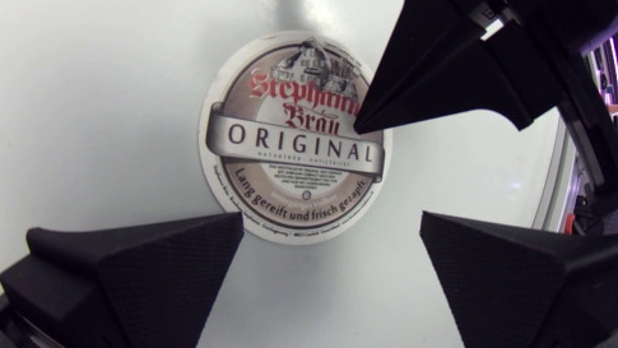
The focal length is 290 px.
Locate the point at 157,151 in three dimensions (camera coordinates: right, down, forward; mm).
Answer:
(-61, -8, 105)

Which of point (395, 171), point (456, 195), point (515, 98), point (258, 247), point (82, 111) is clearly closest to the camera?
point (515, 98)

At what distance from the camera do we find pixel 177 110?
0.107 meters

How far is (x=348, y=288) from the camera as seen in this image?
15.4cm

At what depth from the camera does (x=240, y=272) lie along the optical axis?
12.5 centimetres

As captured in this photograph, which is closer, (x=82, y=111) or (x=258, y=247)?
(x=82, y=111)

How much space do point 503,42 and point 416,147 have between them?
106 millimetres

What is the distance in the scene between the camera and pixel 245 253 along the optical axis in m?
0.126

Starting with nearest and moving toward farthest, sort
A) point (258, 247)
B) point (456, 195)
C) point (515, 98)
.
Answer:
point (515, 98) < point (258, 247) < point (456, 195)

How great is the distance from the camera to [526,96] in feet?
0.215

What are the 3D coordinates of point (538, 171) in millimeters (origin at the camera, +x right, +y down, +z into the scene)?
(291, 5, 286)

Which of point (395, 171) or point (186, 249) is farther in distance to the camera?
point (395, 171)

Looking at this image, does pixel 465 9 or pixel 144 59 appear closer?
pixel 465 9

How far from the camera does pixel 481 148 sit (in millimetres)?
207

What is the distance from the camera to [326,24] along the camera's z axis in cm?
13.4

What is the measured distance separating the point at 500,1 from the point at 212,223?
119mm

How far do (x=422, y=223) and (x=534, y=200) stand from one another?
0.974 feet

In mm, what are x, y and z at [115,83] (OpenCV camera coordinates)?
(-79, -34, 94)

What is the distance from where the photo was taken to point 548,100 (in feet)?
0.201

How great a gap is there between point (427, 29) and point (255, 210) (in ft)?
0.325

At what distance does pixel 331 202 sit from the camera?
0.144 m

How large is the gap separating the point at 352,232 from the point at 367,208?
1.6cm

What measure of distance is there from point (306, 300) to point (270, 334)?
27mm
